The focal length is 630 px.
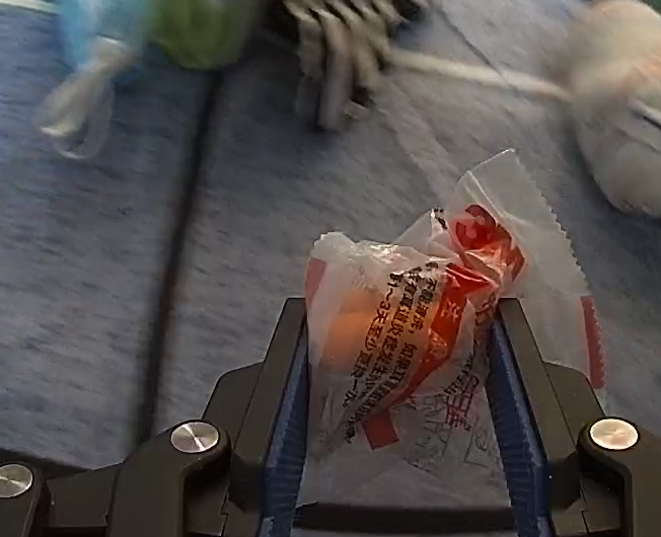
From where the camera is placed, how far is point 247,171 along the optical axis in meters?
0.181

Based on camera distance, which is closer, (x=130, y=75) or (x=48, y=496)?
(x=48, y=496)

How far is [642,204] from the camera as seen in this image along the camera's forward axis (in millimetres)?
184

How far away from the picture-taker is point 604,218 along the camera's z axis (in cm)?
19.5

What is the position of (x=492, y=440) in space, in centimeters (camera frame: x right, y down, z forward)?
(3.1, 3.5, 11.7)

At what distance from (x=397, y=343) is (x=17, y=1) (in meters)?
0.196

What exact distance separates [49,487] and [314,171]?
0.128 meters

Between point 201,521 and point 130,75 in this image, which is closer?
point 201,521

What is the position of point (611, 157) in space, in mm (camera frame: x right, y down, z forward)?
(89, -33, 182)

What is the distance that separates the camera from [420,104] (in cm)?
20.7

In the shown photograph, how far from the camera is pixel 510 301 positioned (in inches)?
4.39

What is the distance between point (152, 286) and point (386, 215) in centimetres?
7.0

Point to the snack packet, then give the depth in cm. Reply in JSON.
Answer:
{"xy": [416, 341], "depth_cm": 10.3}

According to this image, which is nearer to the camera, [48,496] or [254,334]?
[48,496]

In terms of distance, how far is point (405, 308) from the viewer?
0.342ft

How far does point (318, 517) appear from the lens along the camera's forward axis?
0.449ft

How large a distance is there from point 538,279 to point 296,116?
104mm

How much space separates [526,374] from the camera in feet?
0.308
